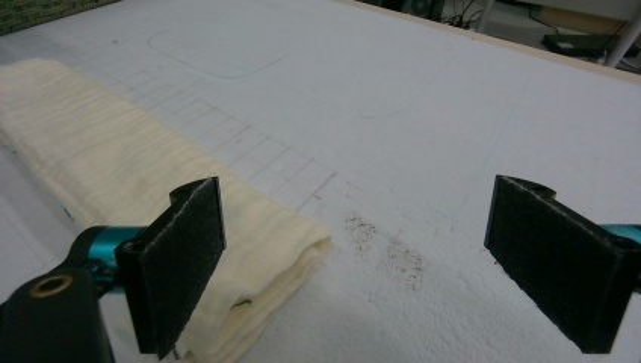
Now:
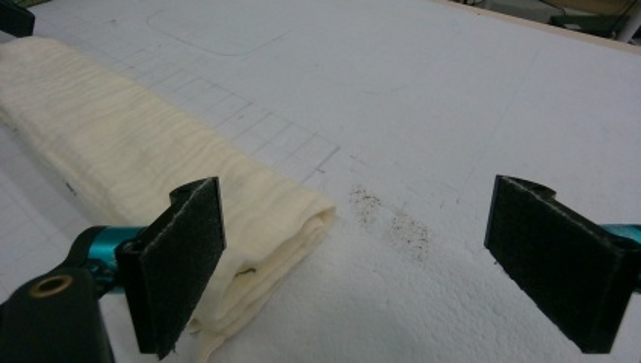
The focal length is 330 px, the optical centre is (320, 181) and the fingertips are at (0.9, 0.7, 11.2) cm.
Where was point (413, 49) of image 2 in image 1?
[409, 73]
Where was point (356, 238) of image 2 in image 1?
[351, 267]
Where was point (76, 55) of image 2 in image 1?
[77, 77]
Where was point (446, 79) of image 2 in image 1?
[441, 104]
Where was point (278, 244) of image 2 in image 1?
[274, 276]
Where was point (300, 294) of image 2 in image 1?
[294, 324]
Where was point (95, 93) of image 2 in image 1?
[96, 117]
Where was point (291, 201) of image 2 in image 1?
[286, 232]
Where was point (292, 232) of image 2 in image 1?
[288, 263]
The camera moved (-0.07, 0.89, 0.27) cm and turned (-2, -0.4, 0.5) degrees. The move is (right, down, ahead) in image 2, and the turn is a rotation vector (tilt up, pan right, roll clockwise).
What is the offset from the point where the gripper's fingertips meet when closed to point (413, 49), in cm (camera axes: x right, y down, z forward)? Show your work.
Match in image 1: (409, 73)
Lens distortion: small, but the point shifts too little to triangulate reliably
Depth ≈ 29.5 cm
Right of the camera = (x - centre x) * depth / focal length = (413 - 320) * 29.5 / 330 = 8.3 cm
Down from the camera = (y - centre y) * depth / focal length = (49 - 181) * 29.5 / 330 = -11.8 cm
From the fingertips = (right, down, depth) - fingertips = (8.3, -11.8, 29.5) - (0.9, 0.7, 11.2) = (7.4, -12.5, 18.3) cm
If I closed now, would that point be between the fingertips? no
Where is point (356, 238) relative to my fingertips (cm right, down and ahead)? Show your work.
Match in image 1: (351, 267)
Lens distortion: small
Corrected for the turn = (351, 267) rotated by (2, 0.4, -0.5) degrees = (354, 255)
Disparity in y = 255 - 238 = 17 px
Pixels from centre = 255 - 181 = 74 px
Depth = (focal length * move down - pixels from centre * move ahead) / disparity = (330 * 0.89 - 74 * 0.27) / 17 = (293.7 - 19.98) / 17 = 273.72 / 17 = 16.1 cm
Right of the camera = (x - centre x) * depth / focal length = (356 - 320) * 16.1 / 330 = 1.8 cm
Down from the camera = (y - centre y) * depth / focal length = (238 - 181) * 16.1 / 330 = 2.8 cm
From the fingertips = (right, down, depth) - fingertips = (1.8, 2.8, 16.1) - (0.9, 0.7, 11.2) = (0.9, 2.1, 4.9) cm
If I closed now, would that point be between the fingertips? no
